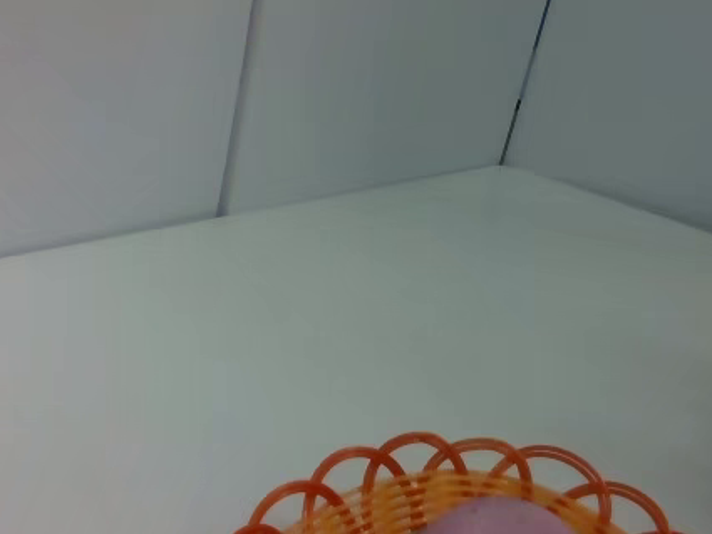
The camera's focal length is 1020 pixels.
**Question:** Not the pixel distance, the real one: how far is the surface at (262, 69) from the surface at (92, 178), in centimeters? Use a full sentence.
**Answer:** A string stretched from the surface at (262, 69) to the surface at (92, 178) would measure 13.4 cm.

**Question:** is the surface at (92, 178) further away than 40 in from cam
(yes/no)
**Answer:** No.

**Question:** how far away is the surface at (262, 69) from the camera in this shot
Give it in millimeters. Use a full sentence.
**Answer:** The z-distance from the camera to the surface at (262, 69) is 621 mm.

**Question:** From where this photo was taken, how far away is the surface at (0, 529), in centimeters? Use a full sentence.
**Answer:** The distance from the camera to the surface at (0, 529) is 32.2 cm.

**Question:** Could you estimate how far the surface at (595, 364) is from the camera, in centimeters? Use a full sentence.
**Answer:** The camera sees the surface at (595, 364) at a depth of 55.5 cm.

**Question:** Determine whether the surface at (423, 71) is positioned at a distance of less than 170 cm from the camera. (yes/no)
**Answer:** Yes.

